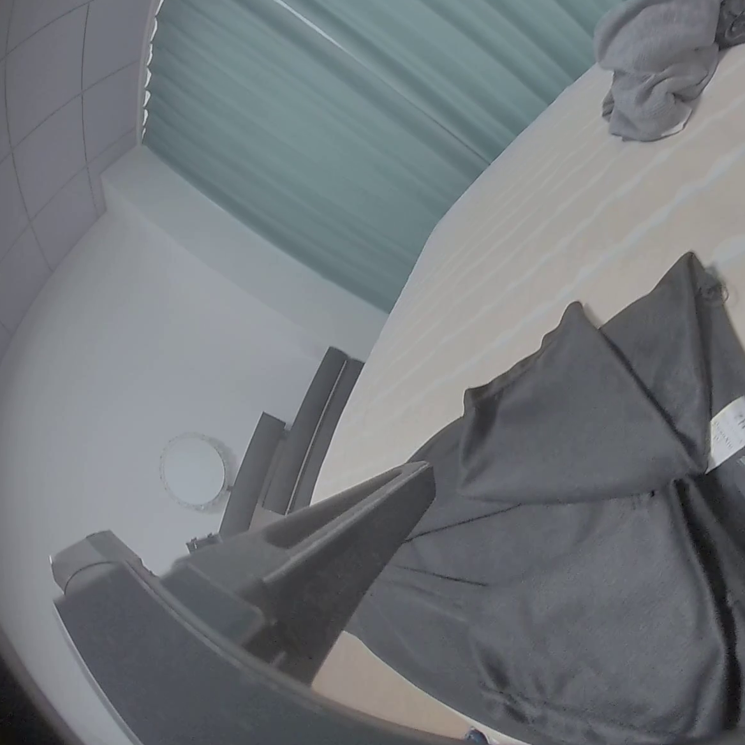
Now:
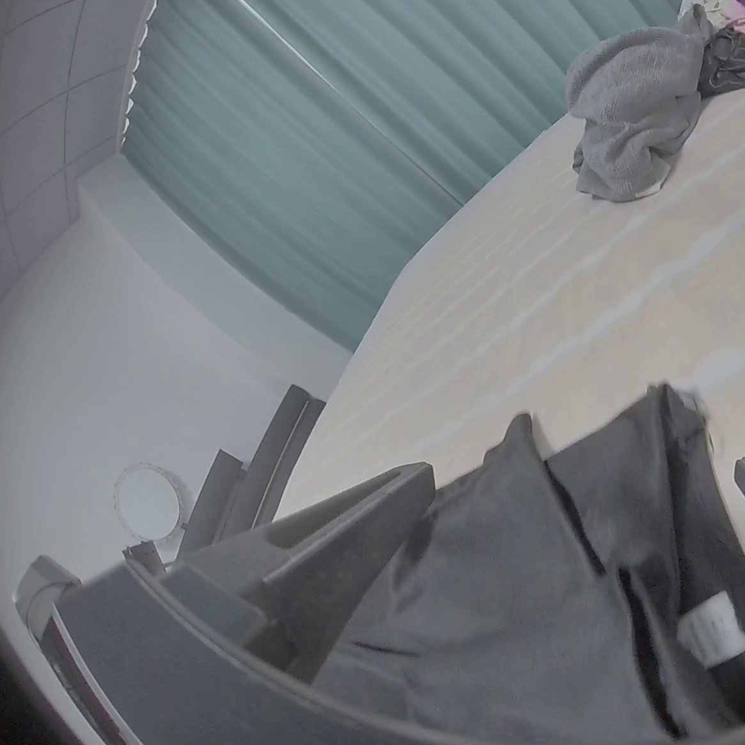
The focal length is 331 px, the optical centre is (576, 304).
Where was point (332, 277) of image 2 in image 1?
[365, 243]
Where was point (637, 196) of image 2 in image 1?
[662, 135]
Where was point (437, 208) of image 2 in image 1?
[466, 171]
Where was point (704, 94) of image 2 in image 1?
[721, 45]
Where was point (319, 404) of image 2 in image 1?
[358, 363]
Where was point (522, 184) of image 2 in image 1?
[553, 137]
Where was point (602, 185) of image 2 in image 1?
[631, 126]
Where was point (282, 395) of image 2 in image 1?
[321, 358]
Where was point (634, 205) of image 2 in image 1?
[660, 143]
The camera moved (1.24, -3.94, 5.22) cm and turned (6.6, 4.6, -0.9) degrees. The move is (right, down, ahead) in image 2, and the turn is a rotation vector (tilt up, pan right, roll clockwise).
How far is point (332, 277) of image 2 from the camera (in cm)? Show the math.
Same point in image 1: (365, 243)
Lens distortion: too large to triangulate
Depth by eye ≈ 188.2 cm
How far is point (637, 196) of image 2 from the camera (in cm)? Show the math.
Same point in image 1: (662, 135)
Lens distortion: too large to triangulate
Depth by eye ≈ 28.8 cm
